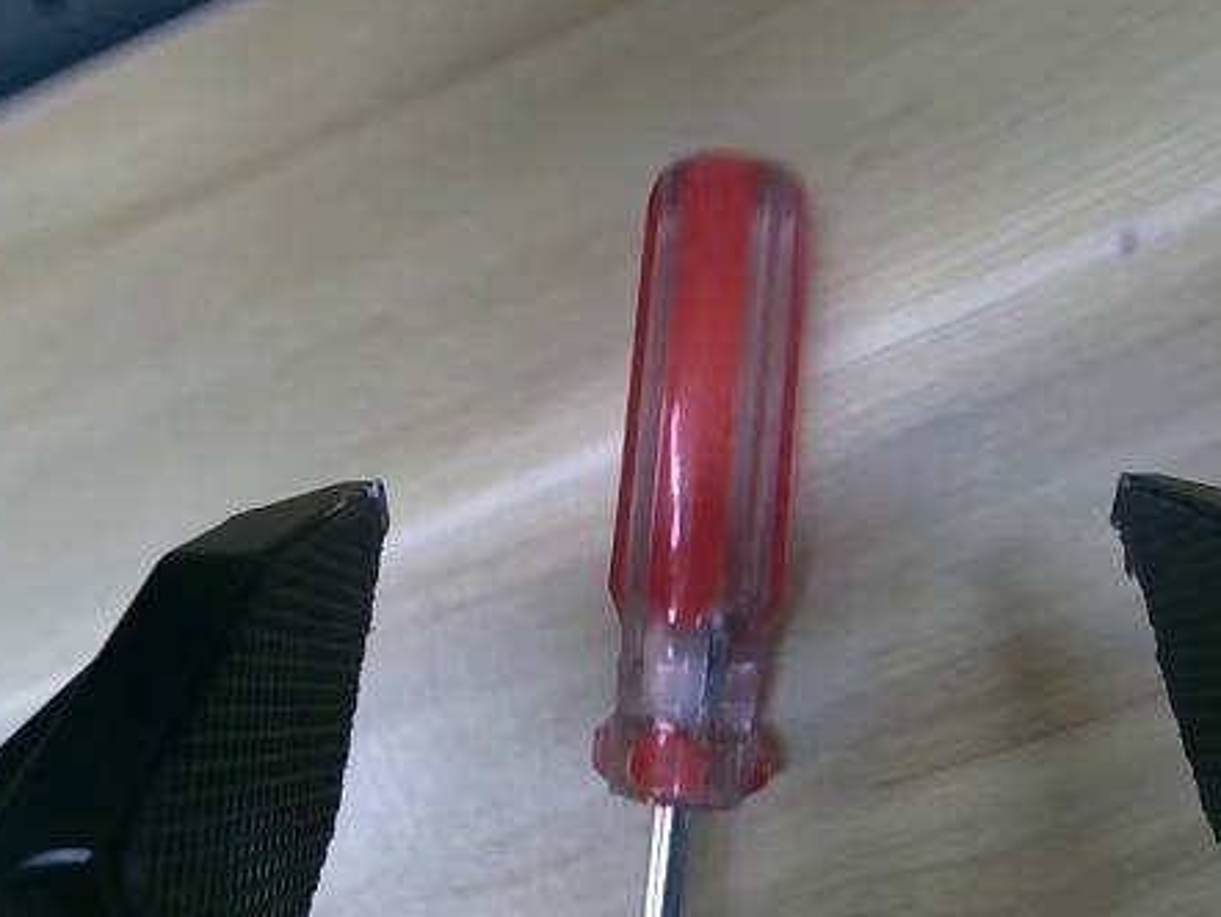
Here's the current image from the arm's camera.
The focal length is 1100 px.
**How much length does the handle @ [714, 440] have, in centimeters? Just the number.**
8.8

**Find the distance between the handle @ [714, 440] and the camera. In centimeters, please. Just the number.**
14.5

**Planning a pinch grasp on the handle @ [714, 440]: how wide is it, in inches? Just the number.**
0.9

